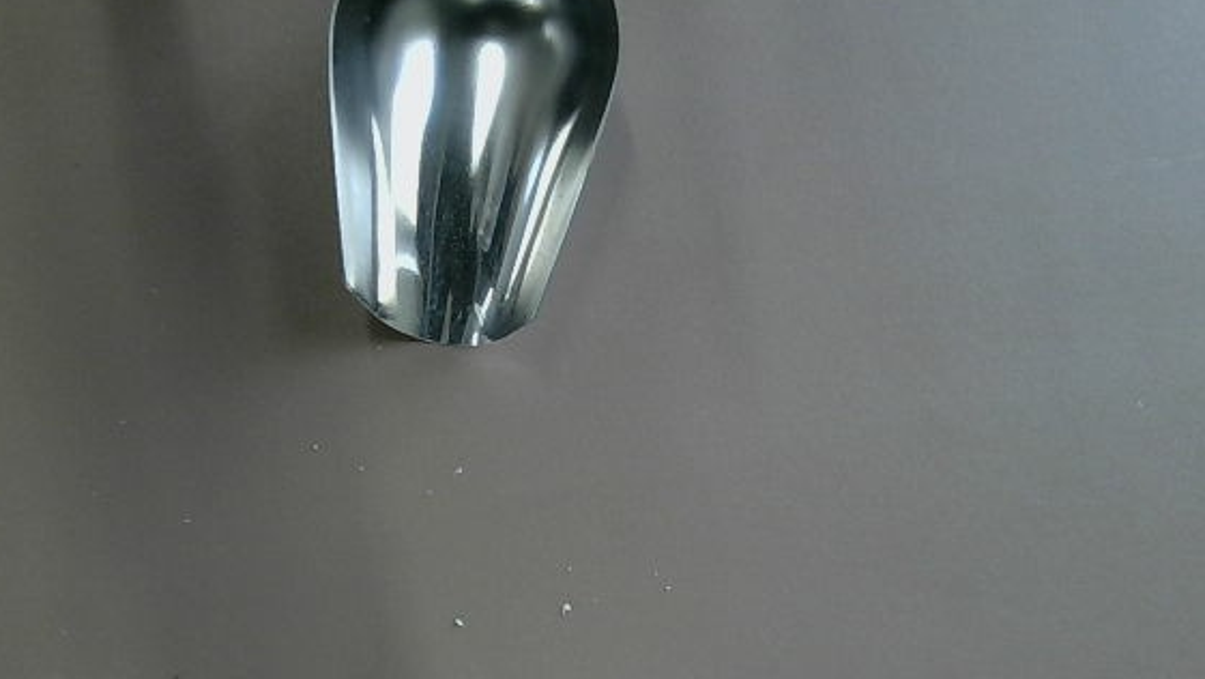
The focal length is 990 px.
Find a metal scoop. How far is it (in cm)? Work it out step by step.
Location: (475, 13)
Opposite edges: (334, 125), (600, 125)
Size in the image = 600 − 334 = 266 px
Actual size ≈ 9.0 cm
Depth = focal length × actual size ÷ size in the image = 990 × 9.0 ÷ 266 = 33.5 cm
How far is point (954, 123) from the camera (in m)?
0.364
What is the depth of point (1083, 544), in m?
0.361
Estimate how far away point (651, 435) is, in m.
0.364
